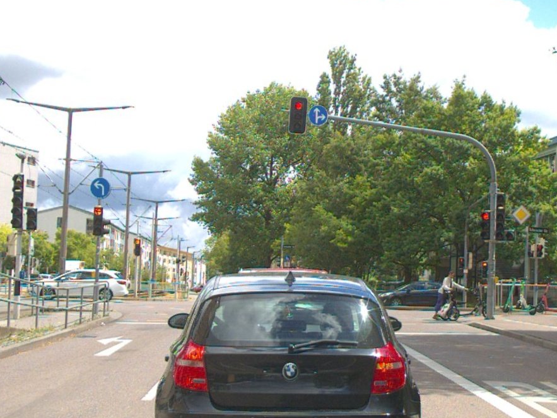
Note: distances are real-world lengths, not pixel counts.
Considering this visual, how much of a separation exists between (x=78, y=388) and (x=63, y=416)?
237 centimetres

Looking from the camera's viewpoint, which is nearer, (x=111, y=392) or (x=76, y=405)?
(x=76, y=405)

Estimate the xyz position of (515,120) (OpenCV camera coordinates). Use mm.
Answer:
(14628, -5203, 62761)

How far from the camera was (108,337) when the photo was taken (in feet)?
70.2

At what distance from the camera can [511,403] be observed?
1144 cm

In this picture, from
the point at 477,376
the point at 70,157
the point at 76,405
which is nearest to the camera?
the point at 76,405

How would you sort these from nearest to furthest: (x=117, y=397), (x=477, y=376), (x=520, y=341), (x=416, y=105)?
(x=117, y=397)
(x=477, y=376)
(x=520, y=341)
(x=416, y=105)

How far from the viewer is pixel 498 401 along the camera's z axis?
11.7m

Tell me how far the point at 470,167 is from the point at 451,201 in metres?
2.30

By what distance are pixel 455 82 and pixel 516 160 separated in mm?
17859

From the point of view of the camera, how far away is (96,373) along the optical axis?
13952 millimetres

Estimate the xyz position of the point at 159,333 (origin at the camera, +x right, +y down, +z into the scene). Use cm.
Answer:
(-266, 267, 2283)

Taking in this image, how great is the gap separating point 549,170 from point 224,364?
56.7 m

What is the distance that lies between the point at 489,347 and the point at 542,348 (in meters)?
1.08

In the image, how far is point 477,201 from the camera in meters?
57.6

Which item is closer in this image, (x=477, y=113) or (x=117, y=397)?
(x=117, y=397)

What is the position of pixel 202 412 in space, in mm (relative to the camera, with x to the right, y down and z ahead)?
(-450, 1145, 6007)

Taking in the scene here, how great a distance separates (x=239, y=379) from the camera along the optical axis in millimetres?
6072

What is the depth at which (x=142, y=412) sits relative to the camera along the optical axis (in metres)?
10.3

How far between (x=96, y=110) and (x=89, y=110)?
1.15 ft

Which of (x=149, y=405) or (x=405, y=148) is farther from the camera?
(x=405, y=148)

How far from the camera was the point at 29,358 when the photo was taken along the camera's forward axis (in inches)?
631

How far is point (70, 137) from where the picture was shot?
54487 millimetres
